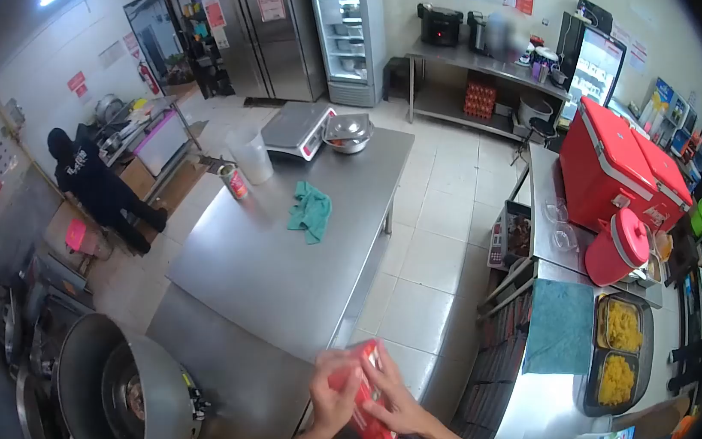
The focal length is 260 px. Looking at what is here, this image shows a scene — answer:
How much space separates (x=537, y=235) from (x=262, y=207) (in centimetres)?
105.5

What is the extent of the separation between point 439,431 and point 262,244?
748mm

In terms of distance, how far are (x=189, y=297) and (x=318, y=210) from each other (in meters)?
0.563

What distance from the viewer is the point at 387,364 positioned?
1.291 ft

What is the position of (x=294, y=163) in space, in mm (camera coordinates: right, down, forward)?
(-238, -239, 1092)

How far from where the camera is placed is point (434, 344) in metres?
1.376

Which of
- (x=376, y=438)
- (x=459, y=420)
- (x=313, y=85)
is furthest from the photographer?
(x=313, y=85)

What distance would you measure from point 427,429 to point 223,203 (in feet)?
3.349

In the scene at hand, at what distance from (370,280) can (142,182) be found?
2.379 meters

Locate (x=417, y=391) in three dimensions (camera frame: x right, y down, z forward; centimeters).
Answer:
(38.5, 95.6, 121.9)

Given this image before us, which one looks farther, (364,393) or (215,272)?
(215,272)

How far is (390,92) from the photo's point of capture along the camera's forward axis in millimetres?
2767

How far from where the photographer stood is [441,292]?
1.540 meters

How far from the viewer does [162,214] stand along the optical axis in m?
2.101

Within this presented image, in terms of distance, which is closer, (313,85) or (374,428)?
(374,428)

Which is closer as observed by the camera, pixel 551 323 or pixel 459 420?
pixel 551 323

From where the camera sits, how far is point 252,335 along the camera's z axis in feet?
2.295

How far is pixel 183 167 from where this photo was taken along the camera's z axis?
248.7cm

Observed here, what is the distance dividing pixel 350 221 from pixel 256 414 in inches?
28.28

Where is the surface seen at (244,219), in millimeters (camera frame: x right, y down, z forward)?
(-394, -2, 919)

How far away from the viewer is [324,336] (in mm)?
680

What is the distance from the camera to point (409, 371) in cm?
127.1

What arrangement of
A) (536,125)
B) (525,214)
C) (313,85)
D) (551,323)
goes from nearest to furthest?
(551,323) → (525,214) → (536,125) → (313,85)
